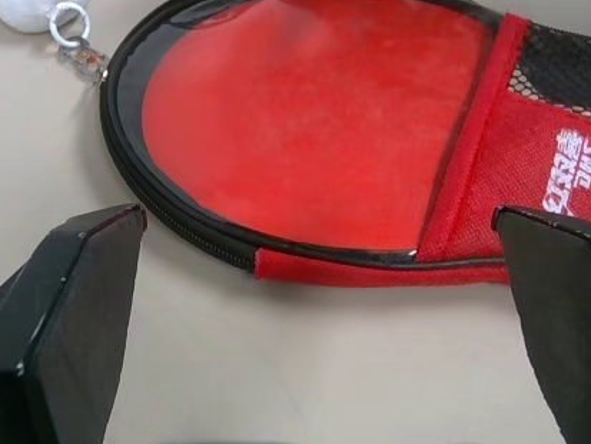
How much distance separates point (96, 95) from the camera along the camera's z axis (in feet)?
0.835

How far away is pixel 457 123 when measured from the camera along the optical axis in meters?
0.239

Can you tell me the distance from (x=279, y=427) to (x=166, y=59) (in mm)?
167

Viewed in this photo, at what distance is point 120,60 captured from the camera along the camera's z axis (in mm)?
253

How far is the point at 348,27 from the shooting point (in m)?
0.264

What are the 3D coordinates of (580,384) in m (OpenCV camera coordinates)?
(0.038, 0.022, 0.079)

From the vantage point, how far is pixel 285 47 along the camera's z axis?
0.844ft

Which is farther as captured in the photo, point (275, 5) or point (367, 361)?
point (275, 5)

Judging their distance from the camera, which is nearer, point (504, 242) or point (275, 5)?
point (504, 242)

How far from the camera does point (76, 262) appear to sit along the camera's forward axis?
0.072 meters

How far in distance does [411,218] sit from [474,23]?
0.379 ft

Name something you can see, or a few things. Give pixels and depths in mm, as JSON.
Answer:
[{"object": "case", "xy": [561, 161], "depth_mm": 226}]

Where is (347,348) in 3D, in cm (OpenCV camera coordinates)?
(1.7, 4.2, 19.3)

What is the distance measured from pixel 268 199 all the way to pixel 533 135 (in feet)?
0.368

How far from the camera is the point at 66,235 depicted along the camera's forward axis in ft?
0.254

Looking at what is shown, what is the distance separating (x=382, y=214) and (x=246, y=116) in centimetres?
7.1

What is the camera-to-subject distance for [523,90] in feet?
0.805
